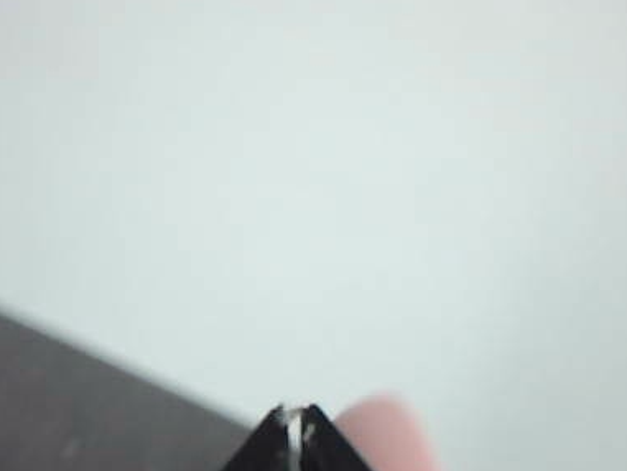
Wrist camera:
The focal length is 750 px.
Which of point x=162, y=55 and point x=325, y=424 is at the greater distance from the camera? Point x=162, y=55.
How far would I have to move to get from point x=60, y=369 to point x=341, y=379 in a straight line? I get 27.8 cm.
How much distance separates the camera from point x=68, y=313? Roughly 71.8 cm from the viewpoint.
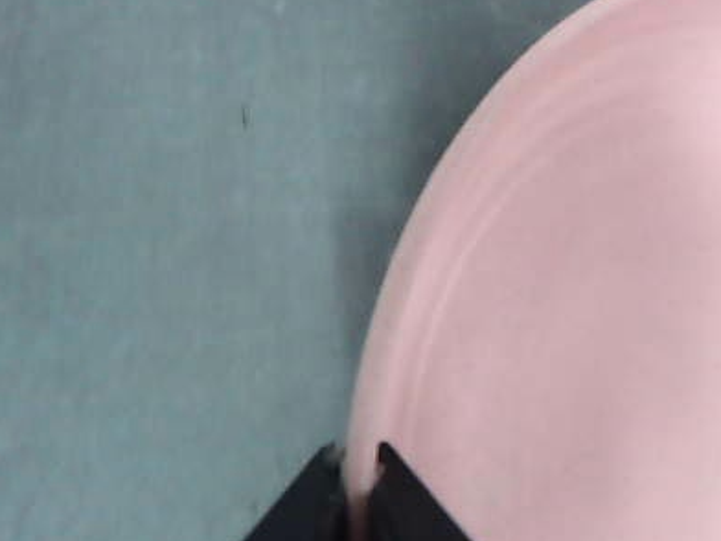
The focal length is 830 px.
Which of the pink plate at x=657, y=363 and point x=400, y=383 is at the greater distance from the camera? The pink plate at x=657, y=363.
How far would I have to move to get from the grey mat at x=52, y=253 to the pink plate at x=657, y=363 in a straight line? I get 43.1 cm.
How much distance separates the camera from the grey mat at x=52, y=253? Roughly 52.8 cm from the viewpoint.
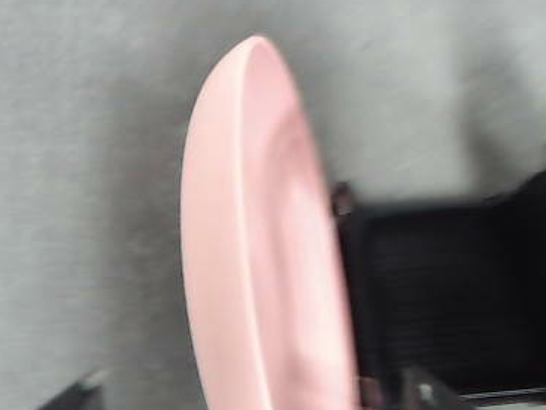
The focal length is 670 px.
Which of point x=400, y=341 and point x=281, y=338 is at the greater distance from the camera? Point x=400, y=341.
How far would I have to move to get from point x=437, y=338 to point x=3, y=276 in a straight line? I get 24.0 cm.
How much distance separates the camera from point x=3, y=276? Roughly 36.1 cm from the viewpoint.
